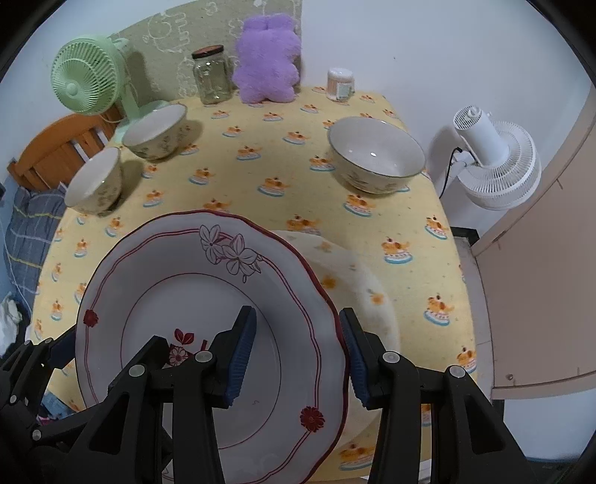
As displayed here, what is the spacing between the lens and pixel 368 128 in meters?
0.27

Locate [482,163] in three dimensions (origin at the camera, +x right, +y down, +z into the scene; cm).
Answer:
(48.0, -23.6, 41.0)

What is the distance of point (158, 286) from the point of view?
129 millimetres

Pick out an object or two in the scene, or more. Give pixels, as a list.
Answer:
- white fan (492, 160)
- wooden panel (540, 242)

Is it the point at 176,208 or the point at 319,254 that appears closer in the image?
the point at 319,254

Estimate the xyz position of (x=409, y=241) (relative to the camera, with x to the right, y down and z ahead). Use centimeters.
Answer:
(13.9, -1.7, 26.0)

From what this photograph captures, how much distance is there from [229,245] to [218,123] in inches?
14.66

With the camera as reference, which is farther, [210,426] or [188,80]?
[188,80]

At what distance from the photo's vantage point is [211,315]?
126 mm

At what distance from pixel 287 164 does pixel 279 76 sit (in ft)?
0.73

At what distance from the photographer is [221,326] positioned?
124mm

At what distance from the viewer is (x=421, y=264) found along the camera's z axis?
247mm

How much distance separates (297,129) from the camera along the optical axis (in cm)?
35.7

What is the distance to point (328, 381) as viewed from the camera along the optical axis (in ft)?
0.29

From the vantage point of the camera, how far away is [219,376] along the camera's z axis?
0.07 metres

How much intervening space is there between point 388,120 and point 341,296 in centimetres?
39.4

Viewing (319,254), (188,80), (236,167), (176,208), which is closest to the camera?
(319,254)

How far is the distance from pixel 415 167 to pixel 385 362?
0.25 m
